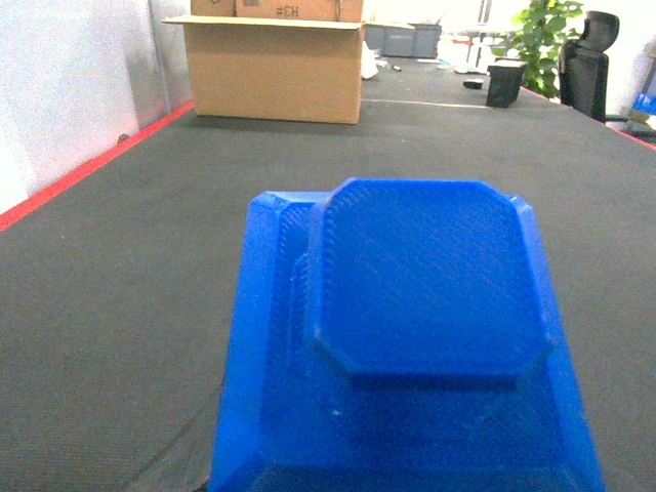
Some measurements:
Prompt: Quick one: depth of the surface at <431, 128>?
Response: 116.2 centimeters

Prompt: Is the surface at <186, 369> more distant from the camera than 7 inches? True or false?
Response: True

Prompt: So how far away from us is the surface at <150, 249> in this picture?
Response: 55.1 centimeters

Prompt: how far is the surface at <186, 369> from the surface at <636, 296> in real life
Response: 51.3 centimeters

